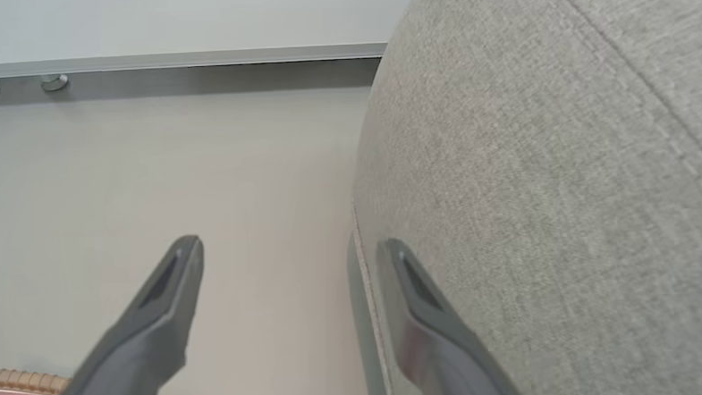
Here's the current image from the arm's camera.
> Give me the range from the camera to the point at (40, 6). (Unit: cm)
45 cm.
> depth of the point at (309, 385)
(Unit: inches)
15 in.
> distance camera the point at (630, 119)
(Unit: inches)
5 in.
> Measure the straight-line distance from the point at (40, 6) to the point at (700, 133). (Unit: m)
0.58 m.
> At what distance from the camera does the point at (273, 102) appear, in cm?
60 cm.
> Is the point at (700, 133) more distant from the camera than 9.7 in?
No.
